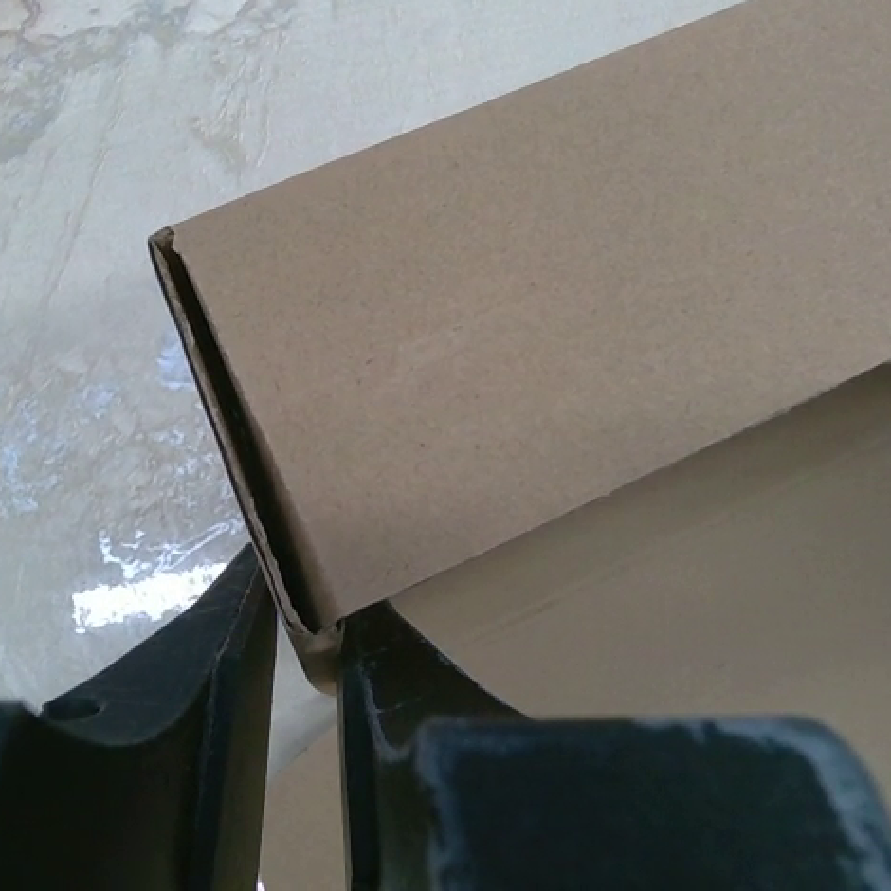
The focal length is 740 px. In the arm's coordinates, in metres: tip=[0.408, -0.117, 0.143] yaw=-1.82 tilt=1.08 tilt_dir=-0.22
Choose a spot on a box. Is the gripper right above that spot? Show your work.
Box: at (484, 321)
Spot straight below the gripper: (306, 564)
Offset right in the picture ≈ 0.027 m
Offset up in the picture ≈ 0.024 m
Picture right, in the arm's axes = (cos(yaw), sin(yaw)) = (cos(-1.82), sin(-1.82)) = (-0.247, -0.969)
Picture up, in the arm's axes = (-sin(yaw), cos(yaw)) = (0.969, -0.247)
Move = offset right * picture right + offset up * picture up = 0.027 * (-0.247, -0.969) + 0.024 * (0.969, -0.247) = (0.017, -0.032) m
Goal = tip + move = (0.408, -0.117) + (0.017, -0.032) = (0.425, -0.149) m
Distance to move = sqrt(0.017^2 + (-0.032)^2) = 0.036 m
Lined up (within 0.02 m)? 0.036 >= 0.02, so no
